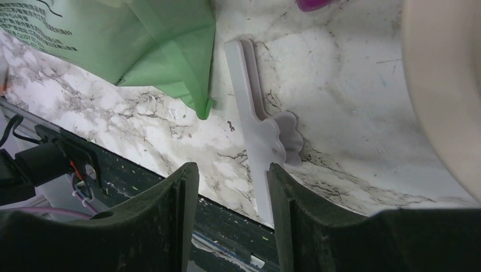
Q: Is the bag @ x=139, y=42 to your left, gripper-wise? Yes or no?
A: yes
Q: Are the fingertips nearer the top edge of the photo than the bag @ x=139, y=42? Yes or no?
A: No.
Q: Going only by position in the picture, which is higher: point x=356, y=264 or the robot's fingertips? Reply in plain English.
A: The robot's fingertips are higher in the picture.
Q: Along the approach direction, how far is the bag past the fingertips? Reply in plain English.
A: 53 millimetres forward.
